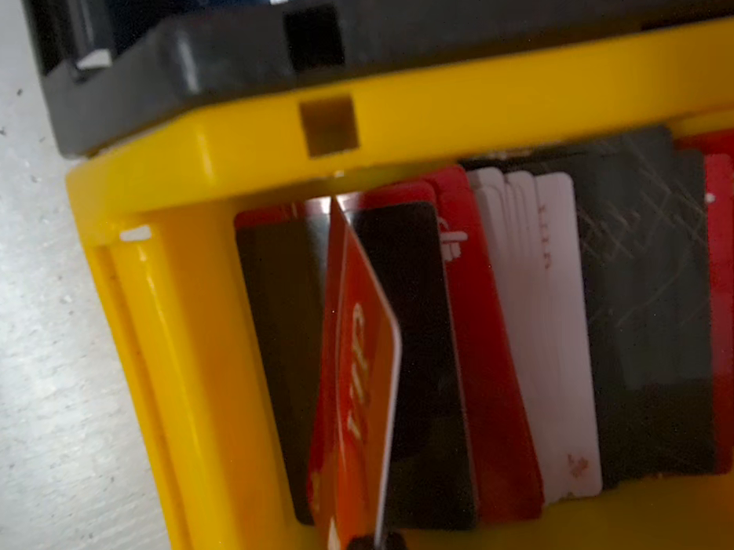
Which is farther out, the spot at x=298, y=322 or the yellow bin at x=550, y=71? Return JSON.
Answer: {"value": "spot at x=298, y=322"}
Which is farther out, the spot at x=417, y=2 or the spot at x=36, y=40? Return JSON.
Answer: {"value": "spot at x=36, y=40"}
Estimate the camera's range to the spot at x=464, y=255. (in cm) Return JSON.
Answer: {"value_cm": 13.0}
How far off is the spot at x=432, y=528 from whoever took this picture (cm)? Return JSON.
Answer: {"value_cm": 14.7}
The spot at x=308, y=494 — depth (cm)? Return JSON.
Answer: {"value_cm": 14.7}
Check whether the distance from the camera to the spot at x=562, y=185 exceeds 30 centimetres. Return JSON.
Answer: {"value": false}
